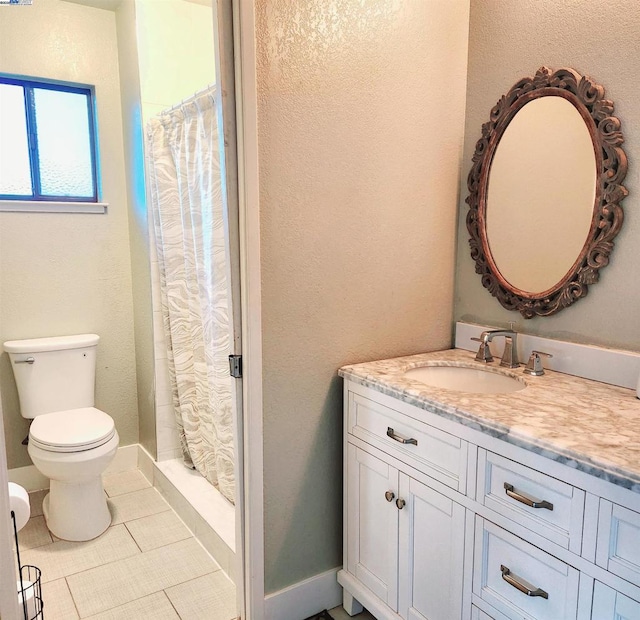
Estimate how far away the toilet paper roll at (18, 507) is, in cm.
150.0
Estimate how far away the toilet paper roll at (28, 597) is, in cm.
165.4
